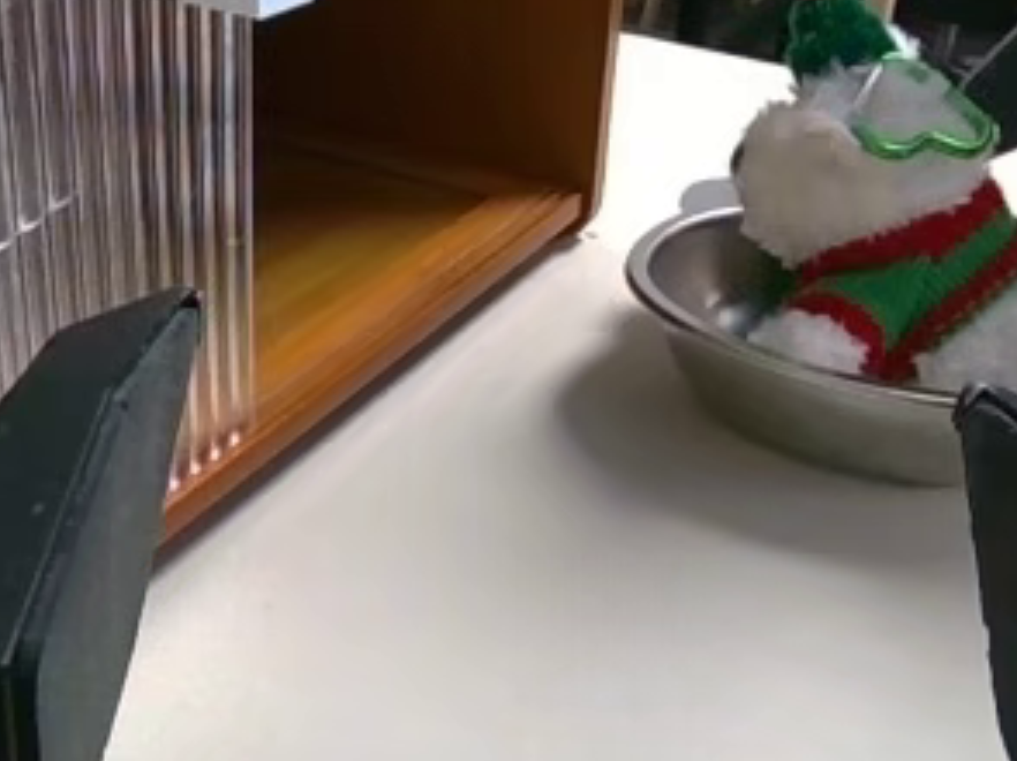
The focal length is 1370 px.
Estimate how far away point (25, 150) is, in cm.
25.7
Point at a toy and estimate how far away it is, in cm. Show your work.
Location: (869, 191)
Edge pixels: (764, 348), (996, 130)
Size in the image = sqrt((996 - 764)**2 + (348 - 130)**2) = 318 px
Real size ~ 8.4 cm
Depth = focal length * real size / size in the image = 1370 * 8.4 / 318 = 36.2 cm
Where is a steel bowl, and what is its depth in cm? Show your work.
Location: (700, 278)
Edge pixels: (641, 239), (924, 483)
Size in the image = sqrt((924 - 641)**2 + (483 - 239)**2) = 374 px
Real size ~ 10.8 cm
Depth = focal length * real size / size in the image = 1370 * 10.8 / 374 = 39.6 cm
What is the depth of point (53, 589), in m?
0.070
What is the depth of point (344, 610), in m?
0.323
